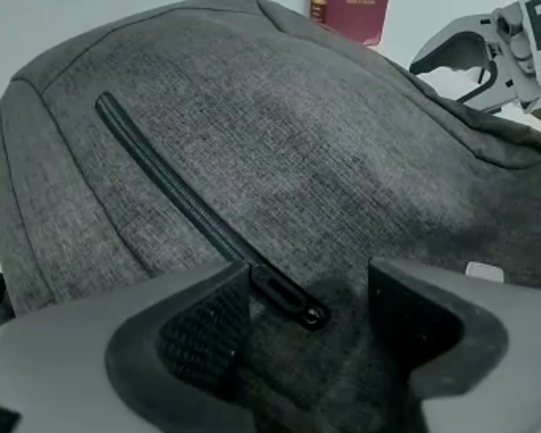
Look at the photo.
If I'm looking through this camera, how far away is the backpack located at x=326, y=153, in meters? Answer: Approximately 0.11 m.
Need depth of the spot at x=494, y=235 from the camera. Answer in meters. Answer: Looks like 0.11 m.
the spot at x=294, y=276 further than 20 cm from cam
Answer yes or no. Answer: no
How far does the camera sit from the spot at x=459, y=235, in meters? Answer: 0.11 m or so.
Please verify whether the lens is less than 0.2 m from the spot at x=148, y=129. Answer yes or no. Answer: yes
